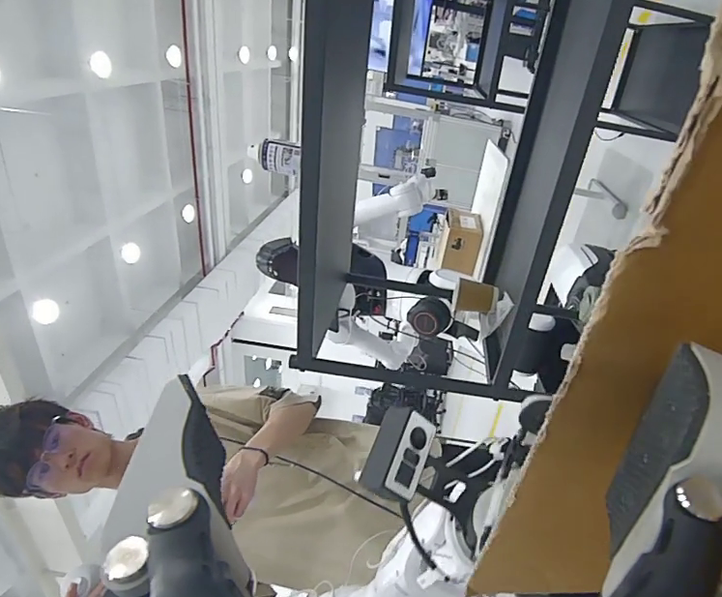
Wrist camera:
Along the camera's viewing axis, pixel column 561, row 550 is 175 mm out.
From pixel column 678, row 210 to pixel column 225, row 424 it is 928 mm.
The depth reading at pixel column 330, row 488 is 865 mm.
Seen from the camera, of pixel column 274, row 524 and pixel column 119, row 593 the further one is pixel column 274, row 524.
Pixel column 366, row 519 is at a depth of 827 mm.
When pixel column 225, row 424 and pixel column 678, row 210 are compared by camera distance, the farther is pixel column 225, row 424.
